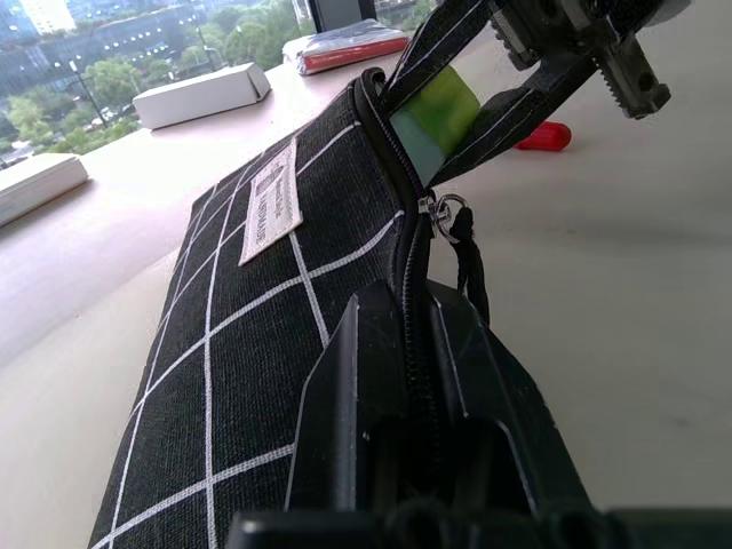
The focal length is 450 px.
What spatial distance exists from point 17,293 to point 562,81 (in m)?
0.348

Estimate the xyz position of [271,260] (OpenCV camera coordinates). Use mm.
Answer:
(-29, -5, 140)

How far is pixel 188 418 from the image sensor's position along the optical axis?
12.2 cm

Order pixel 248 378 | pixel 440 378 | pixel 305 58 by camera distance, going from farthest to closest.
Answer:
pixel 305 58 → pixel 248 378 → pixel 440 378

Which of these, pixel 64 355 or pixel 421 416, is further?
pixel 64 355

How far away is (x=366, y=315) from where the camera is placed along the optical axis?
7.6 cm

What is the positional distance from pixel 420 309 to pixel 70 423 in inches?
7.27

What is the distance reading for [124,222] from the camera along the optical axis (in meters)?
0.363

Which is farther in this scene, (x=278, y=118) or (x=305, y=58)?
(x=305, y=58)

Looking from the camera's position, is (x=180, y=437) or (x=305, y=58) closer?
(x=180, y=437)

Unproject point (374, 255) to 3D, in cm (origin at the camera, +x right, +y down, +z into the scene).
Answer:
(0.3, -0.5, 11.3)

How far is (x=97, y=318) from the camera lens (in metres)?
0.254

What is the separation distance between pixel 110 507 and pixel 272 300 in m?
0.076

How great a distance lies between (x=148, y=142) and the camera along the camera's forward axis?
56.3cm

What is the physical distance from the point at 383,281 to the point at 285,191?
3.13 inches

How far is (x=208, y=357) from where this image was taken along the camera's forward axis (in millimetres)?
131

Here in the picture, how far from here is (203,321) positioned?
146 mm

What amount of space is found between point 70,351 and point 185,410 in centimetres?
15.2

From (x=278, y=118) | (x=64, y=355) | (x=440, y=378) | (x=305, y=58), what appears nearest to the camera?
(x=440, y=378)

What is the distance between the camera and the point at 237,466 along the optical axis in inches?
4.07

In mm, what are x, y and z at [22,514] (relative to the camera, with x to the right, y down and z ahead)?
(-125, 88, 161)

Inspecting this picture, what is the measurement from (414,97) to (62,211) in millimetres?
414

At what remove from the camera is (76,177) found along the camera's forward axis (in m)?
0.463
